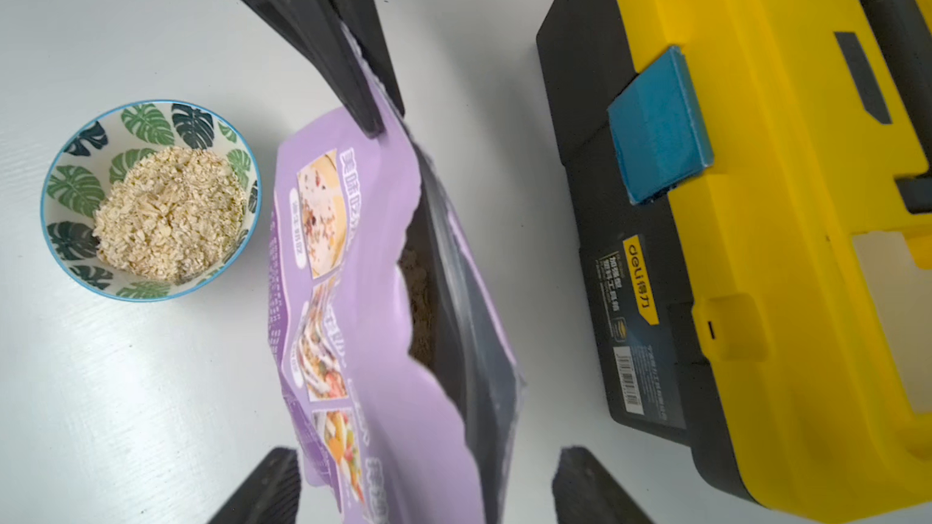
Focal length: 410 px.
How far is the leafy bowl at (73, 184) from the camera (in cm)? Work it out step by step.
Physical span ≈ 12.1 cm
Opposite edges: (151, 101), (151, 300)
Span in the image = 300 - 101 = 199 px
Distance = focal length · physical span / span in the image = 410 · 12.1 / 199 = 24.9 cm
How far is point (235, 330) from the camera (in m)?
0.291
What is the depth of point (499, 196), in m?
0.352
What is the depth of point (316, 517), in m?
0.272
